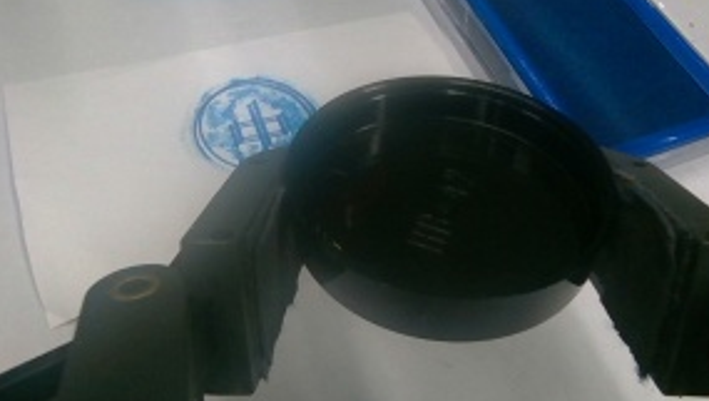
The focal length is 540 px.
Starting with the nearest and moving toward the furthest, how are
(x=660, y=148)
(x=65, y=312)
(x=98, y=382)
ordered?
(x=98, y=382) → (x=65, y=312) → (x=660, y=148)

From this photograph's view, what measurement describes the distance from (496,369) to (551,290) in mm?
87

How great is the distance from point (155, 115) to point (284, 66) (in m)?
0.05

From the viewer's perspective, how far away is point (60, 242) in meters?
0.16

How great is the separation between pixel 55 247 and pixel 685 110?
21.5 cm

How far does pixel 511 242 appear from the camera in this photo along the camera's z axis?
0.270 ft

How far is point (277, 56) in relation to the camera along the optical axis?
0.657 feet

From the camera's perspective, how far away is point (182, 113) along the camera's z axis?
0.18 meters

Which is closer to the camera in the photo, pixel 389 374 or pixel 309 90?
pixel 389 374

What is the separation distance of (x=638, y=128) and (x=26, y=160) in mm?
200

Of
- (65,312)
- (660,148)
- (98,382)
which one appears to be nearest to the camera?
(98,382)

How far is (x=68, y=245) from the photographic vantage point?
156mm

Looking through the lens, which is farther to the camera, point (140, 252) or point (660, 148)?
point (660, 148)

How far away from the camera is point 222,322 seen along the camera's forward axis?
0.07 meters

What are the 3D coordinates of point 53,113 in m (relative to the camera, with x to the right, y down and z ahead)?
(-0.094, -0.028, 0.177)

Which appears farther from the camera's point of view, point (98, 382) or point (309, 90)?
point (309, 90)

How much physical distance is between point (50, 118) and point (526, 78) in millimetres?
159

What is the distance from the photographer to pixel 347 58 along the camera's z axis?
20.4cm

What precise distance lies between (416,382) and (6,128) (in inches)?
5.69

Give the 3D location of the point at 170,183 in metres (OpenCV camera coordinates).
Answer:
(-0.056, -0.006, 0.169)

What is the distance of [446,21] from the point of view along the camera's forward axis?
221 mm

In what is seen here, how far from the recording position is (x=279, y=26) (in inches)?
8.20

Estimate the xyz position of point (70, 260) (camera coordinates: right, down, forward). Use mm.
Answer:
(-77, 16, 154)
